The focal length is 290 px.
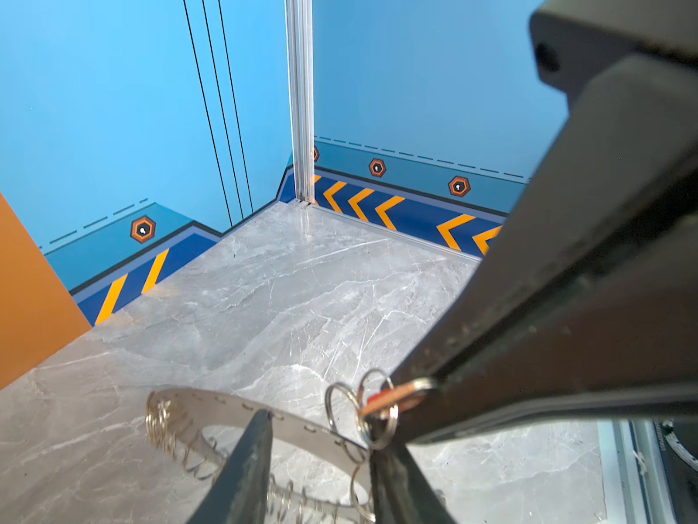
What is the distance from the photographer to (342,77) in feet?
2.207

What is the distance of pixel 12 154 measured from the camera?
0.313 m

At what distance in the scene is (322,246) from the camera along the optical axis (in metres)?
0.661

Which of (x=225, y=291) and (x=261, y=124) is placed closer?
(x=225, y=291)

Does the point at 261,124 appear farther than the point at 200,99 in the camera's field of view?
Yes

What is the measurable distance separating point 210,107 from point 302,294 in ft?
1.231

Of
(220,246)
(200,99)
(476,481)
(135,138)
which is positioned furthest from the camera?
(220,246)

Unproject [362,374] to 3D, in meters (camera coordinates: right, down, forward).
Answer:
(0.017, 0.152, 0.433)

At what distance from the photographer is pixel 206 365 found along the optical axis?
0.421 meters

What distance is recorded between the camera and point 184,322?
47.8 cm

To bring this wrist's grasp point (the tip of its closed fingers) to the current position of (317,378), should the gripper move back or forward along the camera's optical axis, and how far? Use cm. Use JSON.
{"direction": "forward", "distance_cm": 32.7}

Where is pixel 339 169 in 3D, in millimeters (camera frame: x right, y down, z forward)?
(-32, -238, 799)

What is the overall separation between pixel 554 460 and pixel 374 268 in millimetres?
367

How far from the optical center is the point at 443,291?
575mm

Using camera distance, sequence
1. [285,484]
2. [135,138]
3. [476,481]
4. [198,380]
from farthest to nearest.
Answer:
[135,138]
[198,380]
[476,481]
[285,484]

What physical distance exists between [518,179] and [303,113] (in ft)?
1.666

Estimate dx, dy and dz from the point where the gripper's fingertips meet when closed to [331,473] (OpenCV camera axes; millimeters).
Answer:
(-12, 175, 243)

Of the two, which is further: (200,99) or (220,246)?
(220,246)

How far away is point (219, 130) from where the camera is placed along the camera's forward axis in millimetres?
566

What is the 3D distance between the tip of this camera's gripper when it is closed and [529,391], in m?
0.064

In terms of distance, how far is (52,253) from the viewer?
1.237 ft

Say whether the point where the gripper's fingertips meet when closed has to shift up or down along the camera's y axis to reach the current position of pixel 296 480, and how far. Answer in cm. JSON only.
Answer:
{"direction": "down", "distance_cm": 17.8}

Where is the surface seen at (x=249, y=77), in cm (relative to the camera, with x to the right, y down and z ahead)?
(-21.1, -36.3, 59.3)

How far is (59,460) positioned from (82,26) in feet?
1.638

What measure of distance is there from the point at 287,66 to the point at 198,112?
10.84 inches

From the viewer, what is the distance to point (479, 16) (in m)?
0.521

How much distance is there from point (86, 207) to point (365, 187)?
0.592 metres
